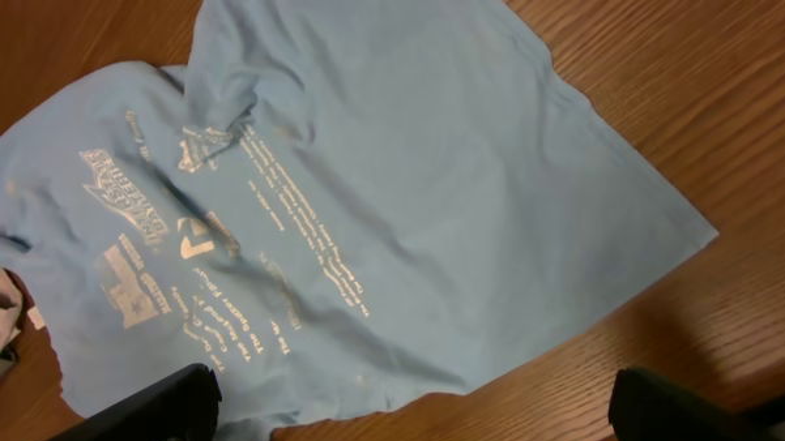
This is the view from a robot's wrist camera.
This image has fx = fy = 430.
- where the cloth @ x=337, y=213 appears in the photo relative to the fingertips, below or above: above
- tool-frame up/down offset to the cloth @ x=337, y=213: 0.066 m down
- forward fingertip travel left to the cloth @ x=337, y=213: 0.270 m
